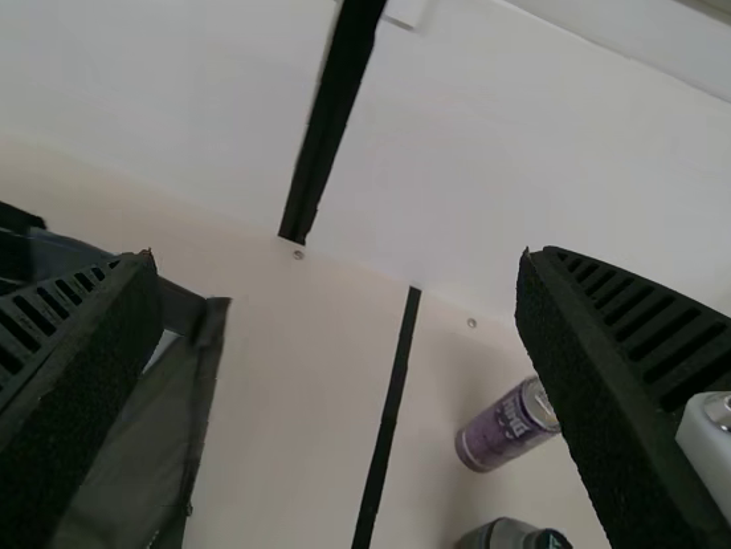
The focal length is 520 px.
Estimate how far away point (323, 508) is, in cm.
52.4
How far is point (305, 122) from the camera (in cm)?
57.0
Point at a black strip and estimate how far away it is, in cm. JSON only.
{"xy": [378, 472], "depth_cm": 56.3}
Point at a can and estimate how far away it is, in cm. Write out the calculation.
Location: (518, 422)
Opposite edges: (492, 406), (519, 455)
Size in the image = sqrt((519 - 492)^2 + (455 - 406)^2) = 56 px
Real size: about 5.6 cm
Distance from the camera = focal length * real size / size in the image = 520 * 5.6 / 56 = 52.0 cm
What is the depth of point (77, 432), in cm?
8.0
